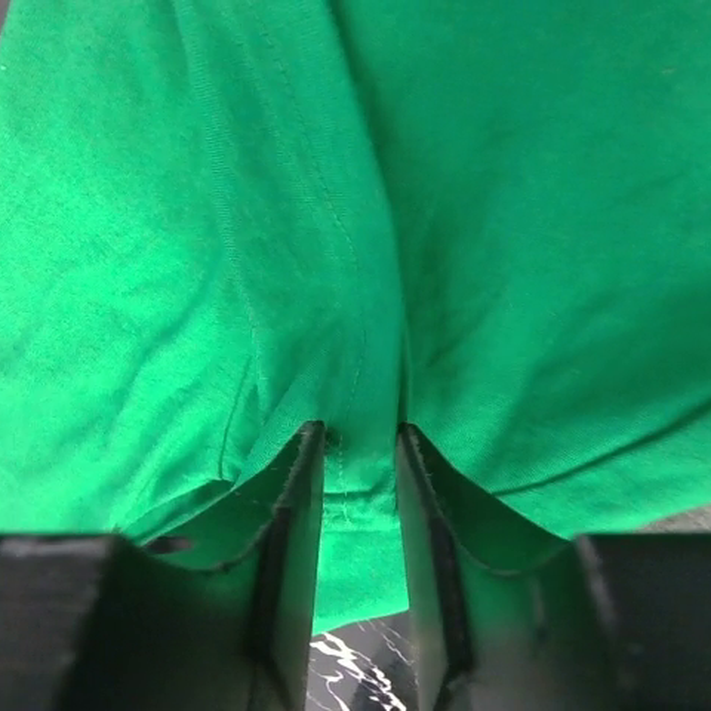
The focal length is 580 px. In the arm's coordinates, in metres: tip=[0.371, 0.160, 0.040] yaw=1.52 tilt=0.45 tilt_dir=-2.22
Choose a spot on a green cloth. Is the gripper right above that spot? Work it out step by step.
Green cloth: at (529, 228)
Going straight down, the gripper lands at: (378, 404)
Gap right in the picture ≈ 0.031 m
Gap up in the picture ≈ 0.054 m
Picture right, in the arm's axes = (cos(yaw), sin(yaw)) = (cos(1.52), sin(1.52)) = (0.051, 0.999)
Picture up, in the arm's axes = (-sin(yaw), cos(yaw)) = (-0.999, 0.051)
Move = gap right * picture right + gap up * picture up = 0.031 * (0.051, 0.999) + 0.054 * (-0.999, 0.051) = (-0.052, 0.034) m
Goal = tip + move = (0.371, 0.160) + (-0.052, 0.034) = (0.319, 0.194) m
Distance to move = sqrt((-0.052)^2 + 0.034^2) = 0.062 m
Lined up (within 0.02 m)? 0.062 >= 0.02, so no
